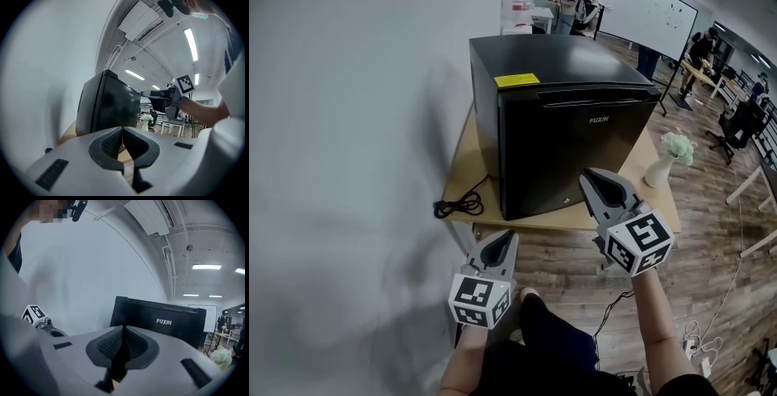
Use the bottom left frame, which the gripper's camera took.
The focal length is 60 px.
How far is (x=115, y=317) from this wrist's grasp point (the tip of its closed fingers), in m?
0.143

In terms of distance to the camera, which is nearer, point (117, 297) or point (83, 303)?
point (117, 297)

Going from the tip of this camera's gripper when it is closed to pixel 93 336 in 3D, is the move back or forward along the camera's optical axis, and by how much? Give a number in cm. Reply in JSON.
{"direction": "back", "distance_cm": 4.6}

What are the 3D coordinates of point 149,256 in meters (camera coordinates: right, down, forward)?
(0.708, -1.133, 1.324)

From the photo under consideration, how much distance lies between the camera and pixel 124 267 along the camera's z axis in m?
0.695

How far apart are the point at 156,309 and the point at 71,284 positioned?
0.526m

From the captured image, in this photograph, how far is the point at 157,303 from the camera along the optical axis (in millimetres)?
190

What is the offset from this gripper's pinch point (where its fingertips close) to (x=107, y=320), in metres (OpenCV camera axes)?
(-0.152, 0.171, 0.434)

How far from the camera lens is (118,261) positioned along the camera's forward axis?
0.614m

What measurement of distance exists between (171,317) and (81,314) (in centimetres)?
53.9

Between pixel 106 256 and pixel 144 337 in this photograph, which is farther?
pixel 106 256

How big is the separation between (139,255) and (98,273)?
935mm

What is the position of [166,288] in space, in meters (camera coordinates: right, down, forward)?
(2.609, -0.561, 3.029)

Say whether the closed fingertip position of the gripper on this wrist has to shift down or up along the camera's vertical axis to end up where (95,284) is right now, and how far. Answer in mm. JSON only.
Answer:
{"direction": "up", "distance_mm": 167}

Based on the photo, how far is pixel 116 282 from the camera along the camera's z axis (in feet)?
1.993

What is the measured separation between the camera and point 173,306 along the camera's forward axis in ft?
0.547

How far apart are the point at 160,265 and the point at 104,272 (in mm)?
2874

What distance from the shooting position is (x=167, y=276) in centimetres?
254.6

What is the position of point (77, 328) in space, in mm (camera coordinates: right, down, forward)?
(-357, 240, 353)

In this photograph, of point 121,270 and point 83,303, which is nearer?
point 83,303

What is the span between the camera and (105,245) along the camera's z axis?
486 mm

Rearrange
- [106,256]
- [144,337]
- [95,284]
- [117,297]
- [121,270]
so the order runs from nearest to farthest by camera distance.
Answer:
[144,337] → [117,297] → [95,284] → [106,256] → [121,270]

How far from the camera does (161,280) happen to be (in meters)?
2.241

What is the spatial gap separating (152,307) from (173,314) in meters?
0.077

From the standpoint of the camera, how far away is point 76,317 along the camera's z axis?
35.2 cm

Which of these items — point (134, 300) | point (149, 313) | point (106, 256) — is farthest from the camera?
point (106, 256)

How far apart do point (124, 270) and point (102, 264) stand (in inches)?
11.32
